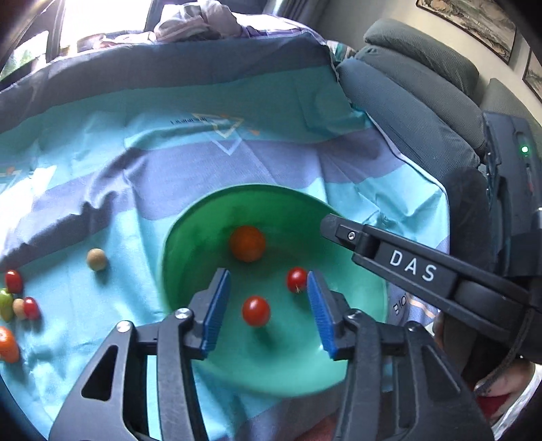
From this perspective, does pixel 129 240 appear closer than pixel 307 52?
Yes

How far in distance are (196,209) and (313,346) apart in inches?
7.11

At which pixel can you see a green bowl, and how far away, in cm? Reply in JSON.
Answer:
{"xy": [190, 224], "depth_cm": 18.3}

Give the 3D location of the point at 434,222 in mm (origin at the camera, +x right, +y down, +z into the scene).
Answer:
(387, 0, 384)

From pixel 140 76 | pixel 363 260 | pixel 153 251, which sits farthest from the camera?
pixel 140 76

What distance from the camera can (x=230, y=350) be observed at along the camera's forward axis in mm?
166

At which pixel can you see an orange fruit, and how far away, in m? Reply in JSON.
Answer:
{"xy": [247, 243], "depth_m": 0.224}

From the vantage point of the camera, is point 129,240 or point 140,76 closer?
point 129,240

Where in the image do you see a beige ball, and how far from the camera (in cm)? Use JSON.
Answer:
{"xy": [97, 260], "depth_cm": 16.6}

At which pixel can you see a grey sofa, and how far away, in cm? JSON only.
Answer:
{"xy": [423, 95], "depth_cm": 51.1}

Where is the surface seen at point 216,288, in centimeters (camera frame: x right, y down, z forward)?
(-2.7, 3.3, 9.8)

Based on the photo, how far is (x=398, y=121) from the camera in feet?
1.705

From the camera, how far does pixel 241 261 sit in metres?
0.235

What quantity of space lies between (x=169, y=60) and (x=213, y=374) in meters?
0.612

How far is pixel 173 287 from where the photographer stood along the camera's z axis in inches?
6.03

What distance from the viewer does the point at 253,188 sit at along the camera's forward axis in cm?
22.2

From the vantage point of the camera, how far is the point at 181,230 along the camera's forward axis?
172 mm

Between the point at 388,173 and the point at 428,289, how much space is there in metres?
0.540

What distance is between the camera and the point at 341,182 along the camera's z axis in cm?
45.8

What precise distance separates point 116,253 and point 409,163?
2.168 ft

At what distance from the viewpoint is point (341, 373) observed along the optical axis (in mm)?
114
